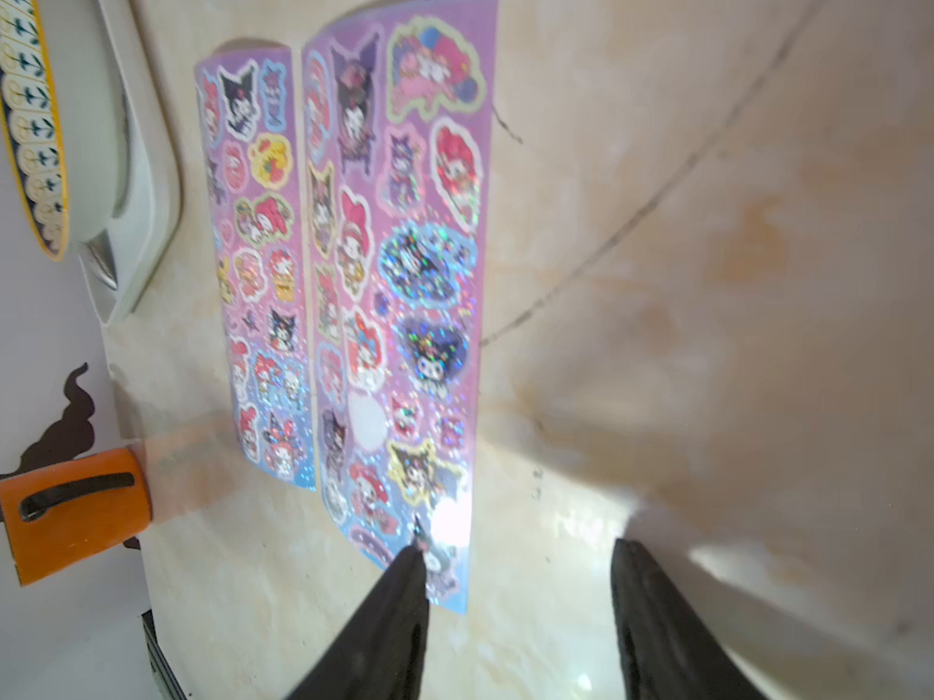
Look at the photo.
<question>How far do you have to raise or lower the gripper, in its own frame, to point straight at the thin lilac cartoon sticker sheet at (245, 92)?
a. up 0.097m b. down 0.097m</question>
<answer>a</answer>
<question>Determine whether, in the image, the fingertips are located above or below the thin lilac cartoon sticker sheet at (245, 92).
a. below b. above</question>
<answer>a</answer>
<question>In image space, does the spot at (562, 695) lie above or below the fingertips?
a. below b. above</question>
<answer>a</answer>
